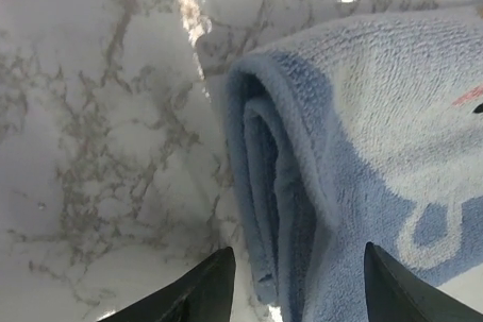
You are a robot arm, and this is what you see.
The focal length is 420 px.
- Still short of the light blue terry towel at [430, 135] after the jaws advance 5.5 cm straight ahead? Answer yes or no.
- no
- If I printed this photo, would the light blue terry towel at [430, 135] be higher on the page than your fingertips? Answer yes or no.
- yes
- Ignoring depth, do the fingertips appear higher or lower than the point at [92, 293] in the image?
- higher
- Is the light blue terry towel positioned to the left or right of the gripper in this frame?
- right
